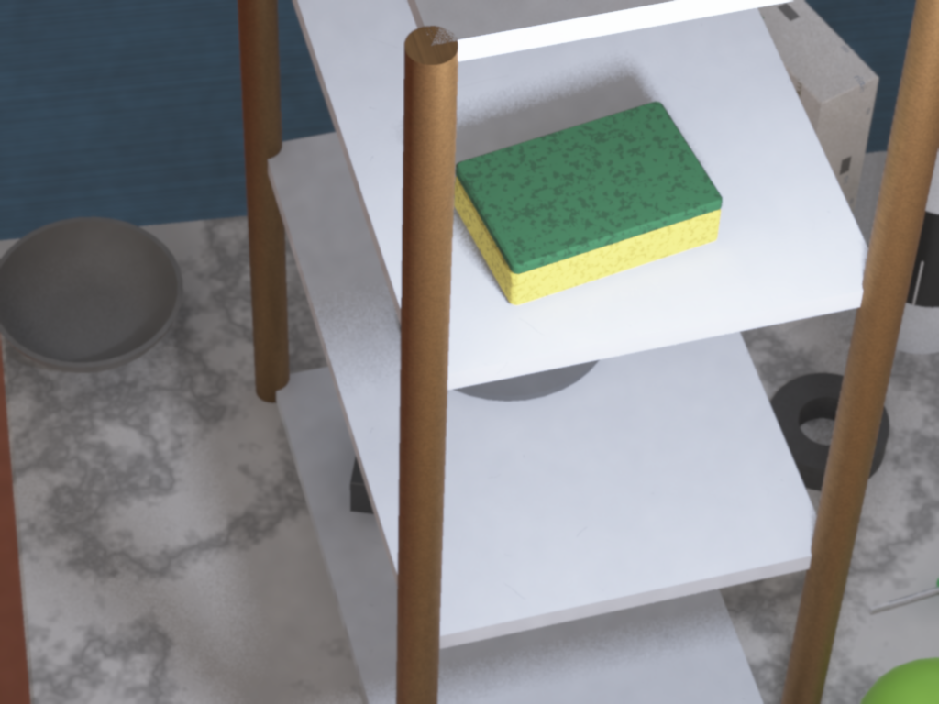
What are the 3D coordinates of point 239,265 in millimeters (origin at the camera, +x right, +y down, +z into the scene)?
(-127, -48, 1731)

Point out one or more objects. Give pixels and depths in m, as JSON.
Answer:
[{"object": "sponge", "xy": [587, 203], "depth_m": 1.230}]

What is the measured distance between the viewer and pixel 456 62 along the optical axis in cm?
106.3

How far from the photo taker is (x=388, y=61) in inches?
51.58

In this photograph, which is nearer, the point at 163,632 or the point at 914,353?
the point at 163,632

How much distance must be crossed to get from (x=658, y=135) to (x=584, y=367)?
0.211 metres

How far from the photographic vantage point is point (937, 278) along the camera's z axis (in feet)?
5.426

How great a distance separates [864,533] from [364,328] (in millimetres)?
324

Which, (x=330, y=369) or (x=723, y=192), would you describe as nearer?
(x=723, y=192)

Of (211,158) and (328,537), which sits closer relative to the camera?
(328,537)

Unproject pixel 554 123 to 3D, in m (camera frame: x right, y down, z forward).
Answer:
(0.035, -0.094, 1.291)

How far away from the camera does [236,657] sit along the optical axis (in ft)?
5.159

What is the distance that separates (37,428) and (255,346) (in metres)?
0.126

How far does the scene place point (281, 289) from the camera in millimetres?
1603

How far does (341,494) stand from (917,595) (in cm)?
30.0

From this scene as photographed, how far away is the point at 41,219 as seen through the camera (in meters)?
2.141

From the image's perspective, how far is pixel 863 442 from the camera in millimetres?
1307

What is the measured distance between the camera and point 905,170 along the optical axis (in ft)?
3.851
